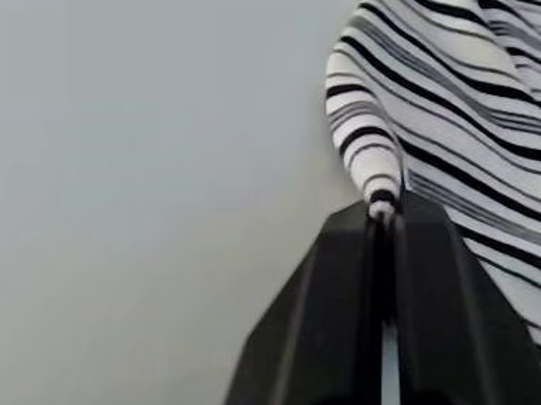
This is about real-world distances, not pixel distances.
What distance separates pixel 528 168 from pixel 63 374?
0.422ft

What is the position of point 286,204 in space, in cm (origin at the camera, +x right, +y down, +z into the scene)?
(0.4, 0.0, 10.4)

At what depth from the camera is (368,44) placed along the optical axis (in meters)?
0.133

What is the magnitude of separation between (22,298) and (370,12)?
122 mm

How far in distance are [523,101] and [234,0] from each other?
10.1 centimetres

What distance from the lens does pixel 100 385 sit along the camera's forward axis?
8.3cm

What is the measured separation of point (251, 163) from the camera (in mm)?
108

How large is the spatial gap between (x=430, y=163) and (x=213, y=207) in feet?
0.203

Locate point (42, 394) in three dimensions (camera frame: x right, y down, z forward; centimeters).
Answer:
(-3.6, 3.1, 8.1)

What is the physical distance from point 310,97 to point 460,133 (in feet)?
0.158

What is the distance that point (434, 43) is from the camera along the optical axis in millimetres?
141

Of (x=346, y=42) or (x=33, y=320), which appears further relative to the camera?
(x=346, y=42)

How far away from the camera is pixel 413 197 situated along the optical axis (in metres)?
0.086

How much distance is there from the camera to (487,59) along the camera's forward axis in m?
0.141

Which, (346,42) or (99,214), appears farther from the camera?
(346,42)

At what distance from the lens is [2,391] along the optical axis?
8.0 cm

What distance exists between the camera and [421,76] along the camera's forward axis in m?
0.133

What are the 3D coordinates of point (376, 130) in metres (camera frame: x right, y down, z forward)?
(0.028, -0.019, 0.111)

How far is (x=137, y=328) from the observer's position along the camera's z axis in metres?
0.088

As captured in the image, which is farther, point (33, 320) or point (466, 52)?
point (466, 52)
